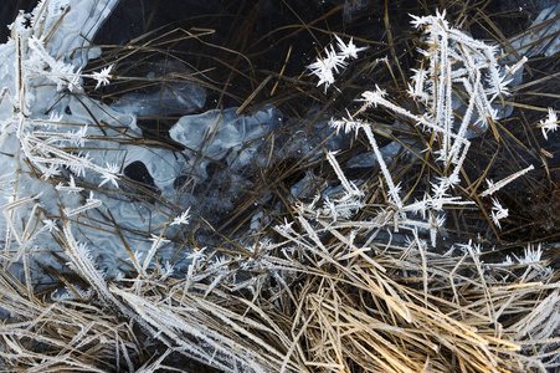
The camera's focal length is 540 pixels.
Operator: Is the frost-covered stem near (384, 168) out past 90 centimetres from the camera?
Robot: No.
Operator: Where along the depth axis is the white frost needle near (504, 182), counting from the camera? A rough figure will do. Write numbers in words.
Robot: Forty-four centimetres.
Operator: How far apart, point to point, are the frost-covered stem near (384, 168) and the white frost needle near (504, 182)? A rough figure will do. Write numbers in words.
Robot: Ten centimetres.
Operator: Length of the straight line joining the surface at (204, 60) and the surface at (241, 123)? A rough figure will do. Write numbers in words.
Robot: Six centimetres.
Operator: What distance is there between the surface at (520, 141) and the surface at (129, 148)? A rough figure will do. Write numbers in words.
Robot: Thirty-three centimetres.
Operator: camera to the surface at (129, 148) distance pls
A rough figure will do. Write numbers in words.
Robot: Forty-six centimetres.
Operator: The surface at (241, 123) is how far from the camera? A rough figure will do. Write numbers in words.
Robot: Forty-six centimetres.
